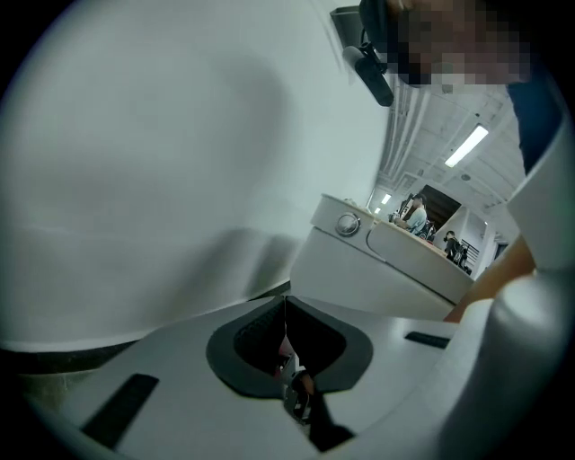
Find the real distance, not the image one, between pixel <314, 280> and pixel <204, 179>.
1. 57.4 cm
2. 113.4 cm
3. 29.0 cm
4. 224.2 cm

3

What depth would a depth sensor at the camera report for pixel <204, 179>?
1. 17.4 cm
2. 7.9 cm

1

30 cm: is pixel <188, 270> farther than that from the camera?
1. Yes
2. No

2

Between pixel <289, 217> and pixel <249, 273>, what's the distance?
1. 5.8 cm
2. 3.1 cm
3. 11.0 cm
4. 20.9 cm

4

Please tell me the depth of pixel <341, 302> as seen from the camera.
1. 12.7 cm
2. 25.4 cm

2

